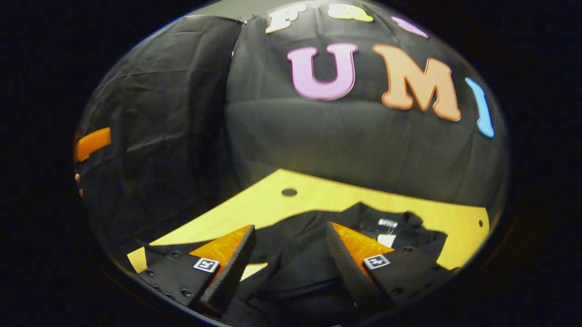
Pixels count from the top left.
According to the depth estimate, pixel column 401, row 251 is 6.6 cm from the camera.
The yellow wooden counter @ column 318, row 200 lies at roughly 44.5 cm from the camera.
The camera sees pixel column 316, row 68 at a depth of 44.0 cm.
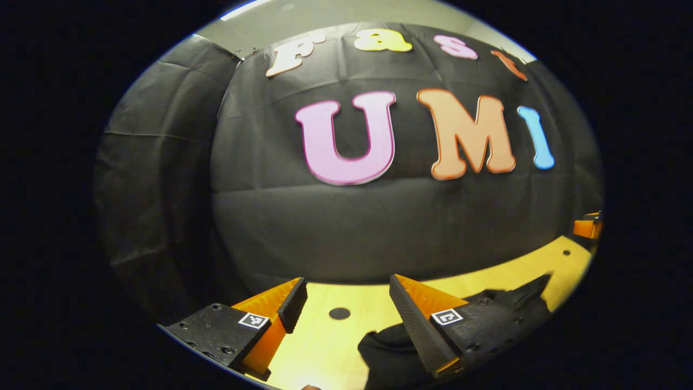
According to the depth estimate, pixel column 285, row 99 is 48.5 cm from the camera.
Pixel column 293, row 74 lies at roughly 47.8 cm from the camera.
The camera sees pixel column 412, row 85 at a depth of 38.4 cm.
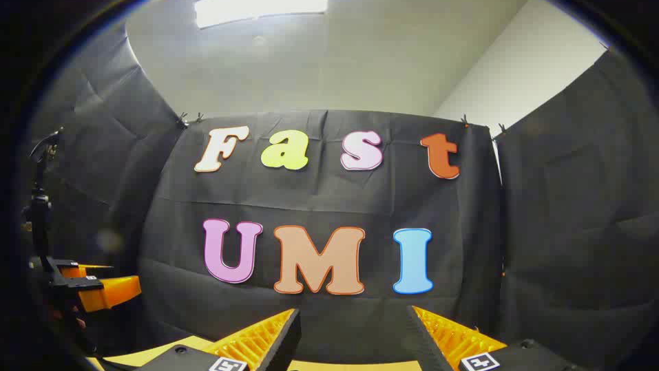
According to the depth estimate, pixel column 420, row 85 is 199.5 cm from the camera.
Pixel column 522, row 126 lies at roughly 84.2 cm from the camera.
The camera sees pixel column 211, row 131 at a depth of 109.7 cm.
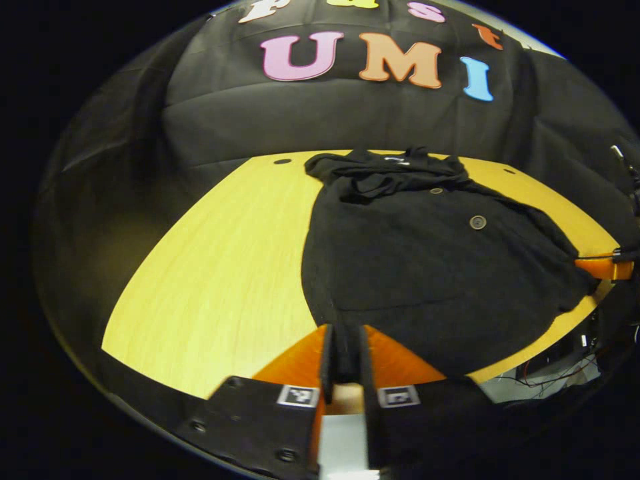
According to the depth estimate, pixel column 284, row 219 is 31.0 cm from the camera.
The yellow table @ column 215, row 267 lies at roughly 23.0 cm from the camera.
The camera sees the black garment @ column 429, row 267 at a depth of 19.2 cm.
